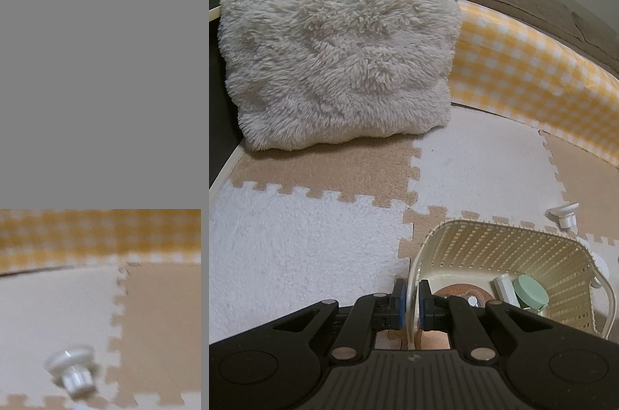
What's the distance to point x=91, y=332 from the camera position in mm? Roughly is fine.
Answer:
357
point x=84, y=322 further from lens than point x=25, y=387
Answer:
Yes.
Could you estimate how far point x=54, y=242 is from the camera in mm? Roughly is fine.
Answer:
480
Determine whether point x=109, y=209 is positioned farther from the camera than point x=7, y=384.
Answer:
Yes.
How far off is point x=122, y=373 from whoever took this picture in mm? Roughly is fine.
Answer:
293
